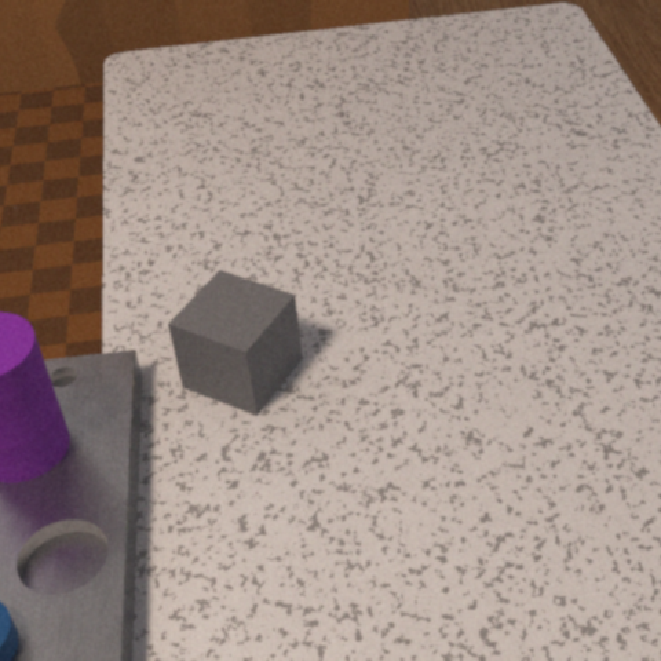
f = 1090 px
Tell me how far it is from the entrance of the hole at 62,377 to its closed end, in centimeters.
Around 0.5 centimetres
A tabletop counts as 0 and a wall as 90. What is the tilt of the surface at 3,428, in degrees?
Around 90 degrees
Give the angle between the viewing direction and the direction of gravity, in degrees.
Around 47 degrees
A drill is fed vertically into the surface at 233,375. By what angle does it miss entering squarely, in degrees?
Around 90 degrees
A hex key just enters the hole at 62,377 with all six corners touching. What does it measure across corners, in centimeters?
Around 1.2 centimetres
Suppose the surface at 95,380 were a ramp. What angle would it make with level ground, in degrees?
Around 0 degrees
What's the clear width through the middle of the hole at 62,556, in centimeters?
Around 3.4 centimetres
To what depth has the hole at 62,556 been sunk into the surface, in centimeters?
Around 0.8 centimetres
